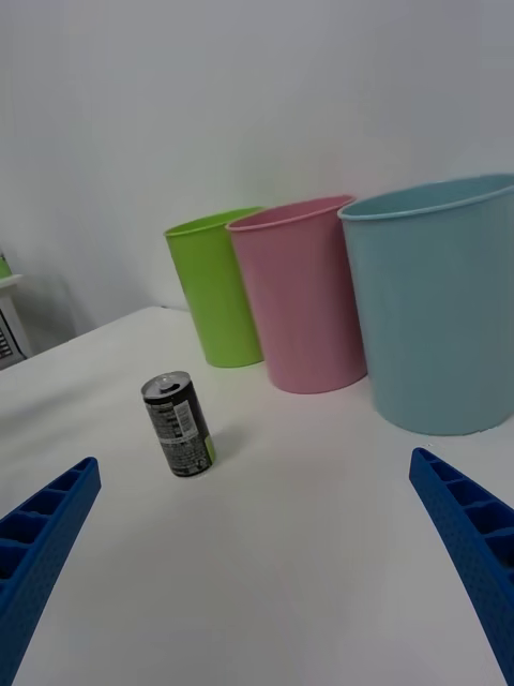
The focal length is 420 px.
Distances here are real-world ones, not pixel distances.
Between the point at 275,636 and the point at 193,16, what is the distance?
76.2cm

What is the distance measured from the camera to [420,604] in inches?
10.76

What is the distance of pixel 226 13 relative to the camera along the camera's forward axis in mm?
570

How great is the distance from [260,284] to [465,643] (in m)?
0.380

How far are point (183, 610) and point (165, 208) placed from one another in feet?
2.522

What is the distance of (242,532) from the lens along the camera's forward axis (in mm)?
364

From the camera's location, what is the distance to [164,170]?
832mm

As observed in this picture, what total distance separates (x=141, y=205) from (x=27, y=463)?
2.029ft

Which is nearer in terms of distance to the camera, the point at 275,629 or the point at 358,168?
the point at 275,629

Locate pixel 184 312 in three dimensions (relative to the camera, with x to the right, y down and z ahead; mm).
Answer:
(-166, -83, 1032)

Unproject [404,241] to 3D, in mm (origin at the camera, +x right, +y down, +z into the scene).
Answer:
(124, -86, 343)

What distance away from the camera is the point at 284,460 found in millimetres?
439

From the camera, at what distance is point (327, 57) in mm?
497

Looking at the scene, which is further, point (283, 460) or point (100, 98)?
point (100, 98)

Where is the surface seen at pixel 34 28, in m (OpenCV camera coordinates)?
(-0.488, -0.712, 0.933)

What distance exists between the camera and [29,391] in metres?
0.792

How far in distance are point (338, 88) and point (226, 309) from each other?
1.053 feet

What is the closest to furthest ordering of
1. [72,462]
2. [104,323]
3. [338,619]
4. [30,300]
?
[338,619], [72,462], [104,323], [30,300]

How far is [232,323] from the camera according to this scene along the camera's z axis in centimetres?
64.2

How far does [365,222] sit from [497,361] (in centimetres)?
17.7

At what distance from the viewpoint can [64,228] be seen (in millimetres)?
1332

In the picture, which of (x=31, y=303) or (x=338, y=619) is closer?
(x=338, y=619)

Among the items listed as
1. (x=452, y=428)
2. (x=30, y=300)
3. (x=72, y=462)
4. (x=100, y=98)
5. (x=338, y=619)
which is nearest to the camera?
(x=338, y=619)
